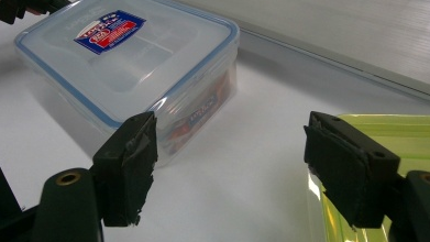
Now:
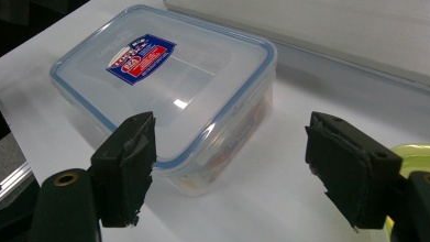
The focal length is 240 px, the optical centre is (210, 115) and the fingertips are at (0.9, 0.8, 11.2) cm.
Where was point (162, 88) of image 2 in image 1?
[127, 58]
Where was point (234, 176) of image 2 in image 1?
[196, 151]
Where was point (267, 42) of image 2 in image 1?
[231, 22]
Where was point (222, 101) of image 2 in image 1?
[184, 71]
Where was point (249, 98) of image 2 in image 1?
[209, 70]
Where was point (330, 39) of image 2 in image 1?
[294, 30]
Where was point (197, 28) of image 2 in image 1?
[167, 7]
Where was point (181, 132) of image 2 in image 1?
[141, 97]
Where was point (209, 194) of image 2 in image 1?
[170, 166]
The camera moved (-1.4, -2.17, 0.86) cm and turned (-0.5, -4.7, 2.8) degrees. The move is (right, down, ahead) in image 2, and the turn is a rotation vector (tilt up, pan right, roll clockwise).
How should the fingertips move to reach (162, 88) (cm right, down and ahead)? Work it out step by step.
Match in image 1: (127, 58)
Lens distortion: small
Corrected for the turn = (127, 58) rotated by (0.5, 4.7, -2.8) degrees = (146, 61)
Parallax in y = 61 − 88 = -27 px
Pixels from centre = 61 − 115 = -54 px
Depth = (focal length × move down − pixels from centre × move ahead) ÷ parallax = (240 × (-2.17) − (-54) × 0.86) ÷ (-27) = (-520.8 − (-46.44)) ÷ (-27) = -474.36 ÷ (-27) = 17.6 cm
Right of the camera = (x − centre x) × depth ÷ focal length = (162 − 210) × 17.6 ÷ 240 = -3.5 cm
Down from the camera = (y − centre y) × depth ÷ focal length = (88 − 115) × 17.6 ÷ 240 = -2.0 cm
From the fingertips = (right, down, depth) − fingertips = (-3.5, -2.0, 17.6) − (0.9, 0.8, 11.2) = (-4.4, -2.8, 6.4) cm
Is that point where the fingertips would close? no
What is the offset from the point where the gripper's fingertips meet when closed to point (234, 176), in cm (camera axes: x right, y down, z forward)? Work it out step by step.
Match in image 1: (196, 151)
Lens distortion: small
Corrected for the turn = (196, 151) rotated by (0.5, 4.7, -2.8) degrees = (217, 149)
Parallax in y = 149 − 176 = -27 px
Pixels from centre = 149 − 115 = 34 px
Depth = (focal length × move down − pixels from centre × move ahead) ÷ parallax = (240 × (-2.17) − 34 × 0.86) ÷ (-27) = (-520.8 − 29.24) ÷ (-27) = -550.04 ÷ (-27) = 20.4 cm
Right of the camera = (x − centre x) × depth ÷ focal length = (234 − 210) × 20.4 ÷ 240 = 2.0 cm
Down from the camera = (y − centre y) × depth ÷ focal length = (176 − 115) × 20.4 ÷ 240 = 5.2 cm
From the fingertips = (right, down, depth) − fingertips = (2.0, 5.2, 20.4) − (0.9, 0.8, 11.2) = (1.1, 4.4, 9.2) cm
Is that point where the fingertips would close? no
